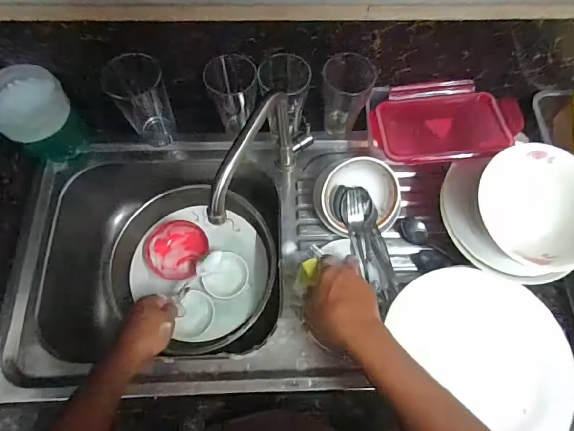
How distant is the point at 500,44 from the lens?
1.959 feet

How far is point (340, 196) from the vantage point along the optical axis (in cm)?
61.8

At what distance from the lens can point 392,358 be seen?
1.423 ft

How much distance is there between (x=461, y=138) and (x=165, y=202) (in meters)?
0.546

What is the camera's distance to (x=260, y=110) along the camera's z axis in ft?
1.453

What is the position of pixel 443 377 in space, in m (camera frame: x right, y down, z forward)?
(0.214, 0.220, 0.518)

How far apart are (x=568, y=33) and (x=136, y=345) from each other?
2.502 ft

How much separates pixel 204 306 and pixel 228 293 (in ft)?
0.170

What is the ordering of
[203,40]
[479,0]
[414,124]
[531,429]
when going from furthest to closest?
1. [414,124]
2. [203,40]
3. [531,429]
4. [479,0]

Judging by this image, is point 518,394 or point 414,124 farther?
point 414,124

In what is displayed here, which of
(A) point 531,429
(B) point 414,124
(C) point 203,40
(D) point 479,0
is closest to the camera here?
(D) point 479,0

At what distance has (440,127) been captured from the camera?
0.631m

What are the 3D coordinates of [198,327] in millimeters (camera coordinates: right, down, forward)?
(-154, 195, 676)

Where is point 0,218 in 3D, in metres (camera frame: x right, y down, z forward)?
(-0.468, 0.005, 0.633)

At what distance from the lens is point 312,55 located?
1.914 feet

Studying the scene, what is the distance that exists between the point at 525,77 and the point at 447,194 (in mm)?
293

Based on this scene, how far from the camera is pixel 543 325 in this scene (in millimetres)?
526

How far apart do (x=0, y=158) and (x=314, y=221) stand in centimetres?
52.1

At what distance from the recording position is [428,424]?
1.274 ft

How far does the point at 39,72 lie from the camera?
66.4cm

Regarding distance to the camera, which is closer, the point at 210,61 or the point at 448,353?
the point at 448,353

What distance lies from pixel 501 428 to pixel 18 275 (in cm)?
72.2

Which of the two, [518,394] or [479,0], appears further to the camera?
[518,394]
